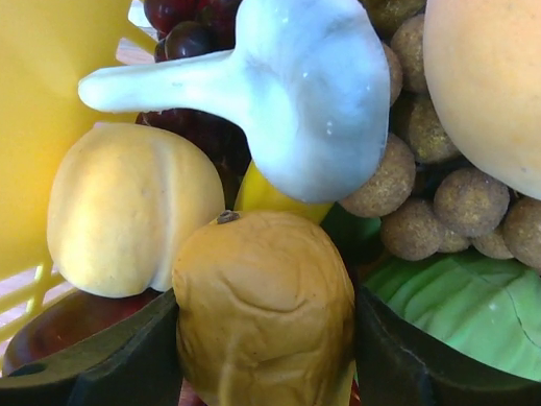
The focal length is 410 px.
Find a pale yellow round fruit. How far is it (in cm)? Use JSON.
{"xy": [127, 210], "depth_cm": 12.6}
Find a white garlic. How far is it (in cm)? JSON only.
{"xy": [303, 89], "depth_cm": 10.2}
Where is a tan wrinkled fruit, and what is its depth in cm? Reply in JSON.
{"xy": [262, 297], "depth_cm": 10.3}
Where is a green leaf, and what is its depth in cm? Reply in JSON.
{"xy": [481, 307], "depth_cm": 13.0}
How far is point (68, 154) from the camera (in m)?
0.133
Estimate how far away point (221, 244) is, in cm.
11.2
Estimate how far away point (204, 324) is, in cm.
11.0
